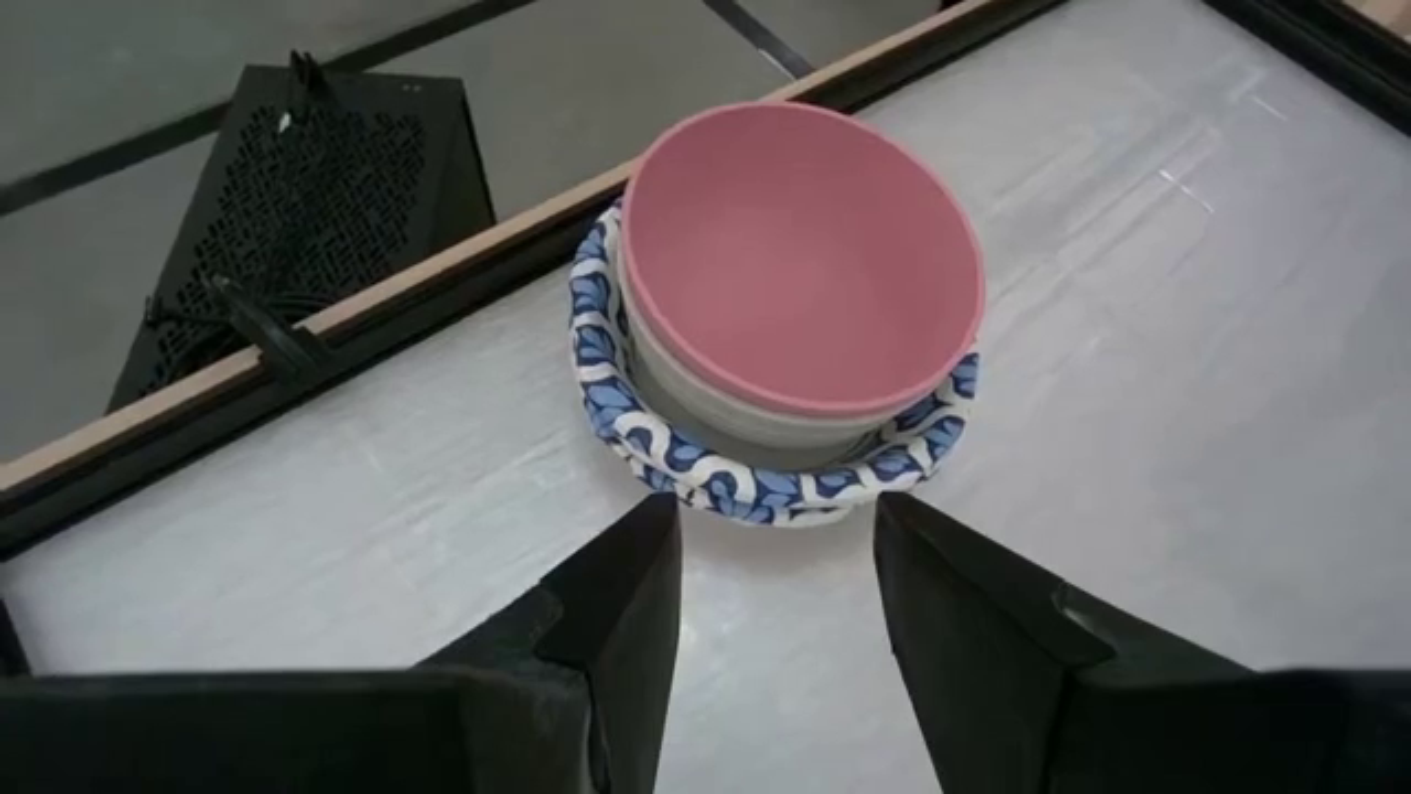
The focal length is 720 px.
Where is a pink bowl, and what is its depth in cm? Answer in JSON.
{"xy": [805, 276], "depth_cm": 31.6}
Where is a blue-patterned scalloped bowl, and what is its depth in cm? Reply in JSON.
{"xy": [757, 495], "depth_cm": 27.6}
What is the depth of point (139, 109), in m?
1.427
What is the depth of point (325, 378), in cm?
33.4
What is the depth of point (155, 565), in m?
0.297
